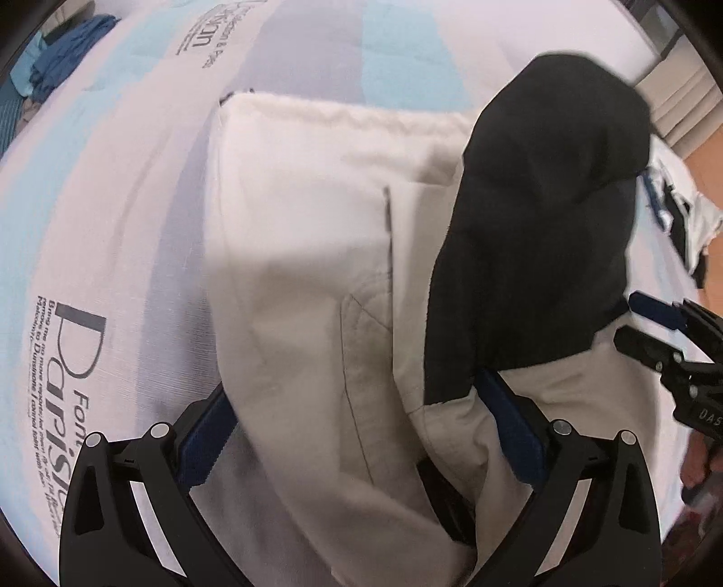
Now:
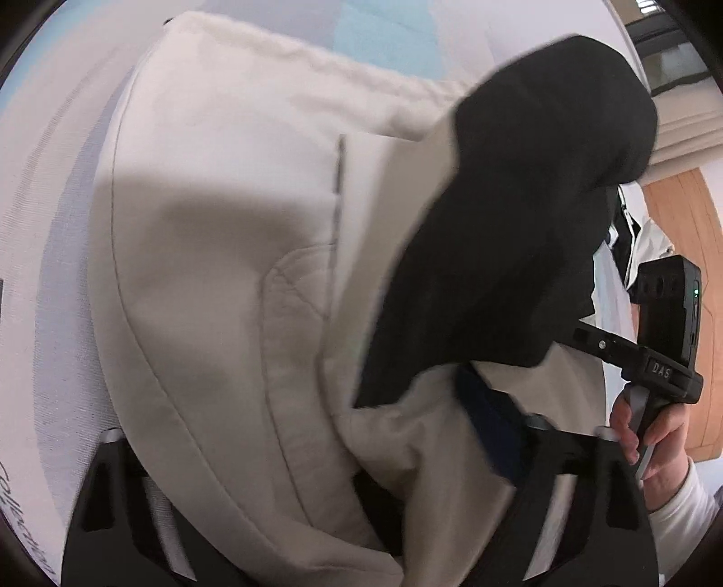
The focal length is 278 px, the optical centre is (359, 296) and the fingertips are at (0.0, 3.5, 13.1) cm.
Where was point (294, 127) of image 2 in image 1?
[349, 182]
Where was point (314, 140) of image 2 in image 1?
[366, 190]
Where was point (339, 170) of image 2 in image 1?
[388, 211]
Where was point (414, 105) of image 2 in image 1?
[446, 140]
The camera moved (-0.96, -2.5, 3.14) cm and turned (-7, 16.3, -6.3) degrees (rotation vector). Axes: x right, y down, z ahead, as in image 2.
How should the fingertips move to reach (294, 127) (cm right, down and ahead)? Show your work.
Same point in image 1: (349, 182)
Lens distortion: too large to triangulate
Depth by eye ≈ 12.9 cm
Right of the camera ≈ -3.6 cm
Down from the camera ≈ -9.3 cm
From the fingertips = (right, down, depth) − fingertips = (-3.6, -9.3, 12.9) − (0.0, 3.5, 13.1) = (-3.6, -12.8, -0.2) cm
Would closing now pinch that exact spot? no
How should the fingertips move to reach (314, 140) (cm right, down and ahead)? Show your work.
Same point in image 1: (366, 190)
Lens distortion: too large to triangulate
Depth by eye ≈ 13.3 cm
Right of the camera ≈ -2.5 cm
Down from the camera ≈ -8.6 cm
From the fingertips = (right, down, depth) − fingertips = (-2.5, -8.6, 13.3) − (0.0, 3.5, 13.1) = (-2.5, -12.1, 0.2) cm
Would closing now pinch that exact spot? no
